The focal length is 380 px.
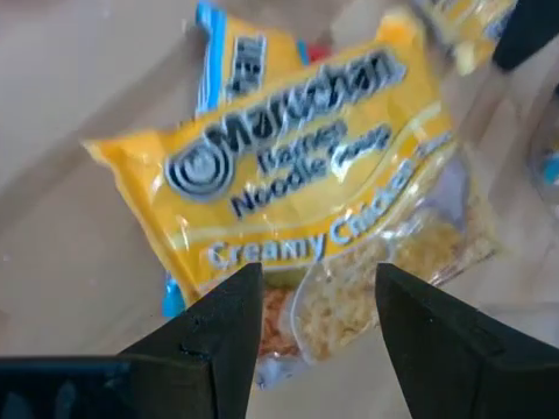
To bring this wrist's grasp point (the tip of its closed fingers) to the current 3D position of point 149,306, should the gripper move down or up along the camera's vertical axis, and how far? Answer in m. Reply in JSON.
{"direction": "down", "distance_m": 0.023}

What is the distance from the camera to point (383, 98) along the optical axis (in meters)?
0.149

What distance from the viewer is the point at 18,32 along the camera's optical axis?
6.14 inches

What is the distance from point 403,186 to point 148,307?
0.121 m

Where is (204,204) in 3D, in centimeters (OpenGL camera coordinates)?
(-2.6, 0.2, -13.0)

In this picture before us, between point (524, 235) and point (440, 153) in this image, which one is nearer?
point (440, 153)

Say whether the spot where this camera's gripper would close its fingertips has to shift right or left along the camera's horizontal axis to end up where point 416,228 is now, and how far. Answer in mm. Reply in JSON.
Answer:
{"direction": "right", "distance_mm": 43}

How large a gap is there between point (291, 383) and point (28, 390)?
0.178 metres

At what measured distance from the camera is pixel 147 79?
0.585ft

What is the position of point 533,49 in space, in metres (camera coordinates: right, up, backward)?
(0.111, 0.070, -0.162)

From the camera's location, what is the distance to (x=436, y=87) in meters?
0.158

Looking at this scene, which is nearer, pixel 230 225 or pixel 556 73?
pixel 230 225

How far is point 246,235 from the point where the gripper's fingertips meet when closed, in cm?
3.8

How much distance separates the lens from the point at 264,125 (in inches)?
5.38

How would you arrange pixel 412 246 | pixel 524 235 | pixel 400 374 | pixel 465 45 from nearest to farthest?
pixel 400 374, pixel 412 246, pixel 465 45, pixel 524 235

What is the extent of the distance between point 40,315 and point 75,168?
6.1 centimetres

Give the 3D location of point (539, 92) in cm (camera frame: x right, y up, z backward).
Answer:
(24.2, 10.9, -34.4)

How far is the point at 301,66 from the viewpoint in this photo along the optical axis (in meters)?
0.177

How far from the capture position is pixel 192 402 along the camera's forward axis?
51mm

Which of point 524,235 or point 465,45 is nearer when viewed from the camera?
point 465,45

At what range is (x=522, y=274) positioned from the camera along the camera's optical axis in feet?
0.983

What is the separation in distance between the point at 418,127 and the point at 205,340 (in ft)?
0.414

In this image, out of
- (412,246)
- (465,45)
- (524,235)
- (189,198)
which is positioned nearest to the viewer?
(189,198)

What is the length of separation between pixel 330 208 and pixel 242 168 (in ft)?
0.121

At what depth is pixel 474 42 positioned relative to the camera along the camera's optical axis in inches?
10.24

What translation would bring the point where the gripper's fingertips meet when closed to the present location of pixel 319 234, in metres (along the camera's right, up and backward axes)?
(0.003, 0.011, -0.035)

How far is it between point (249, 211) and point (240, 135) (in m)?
0.027
